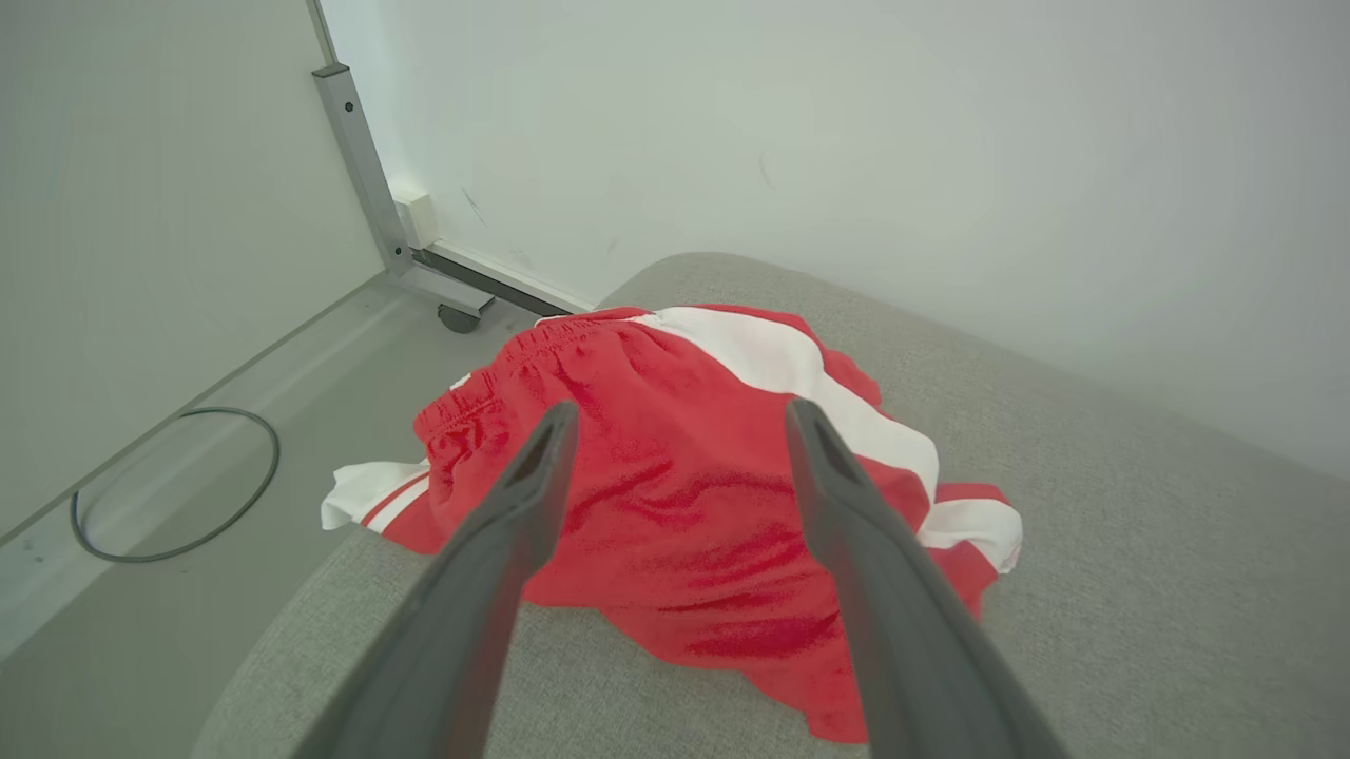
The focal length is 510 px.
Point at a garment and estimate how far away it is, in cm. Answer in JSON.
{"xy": [681, 557], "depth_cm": 20.5}
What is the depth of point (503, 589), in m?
0.073
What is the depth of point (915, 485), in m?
0.209
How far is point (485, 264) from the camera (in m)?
0.829
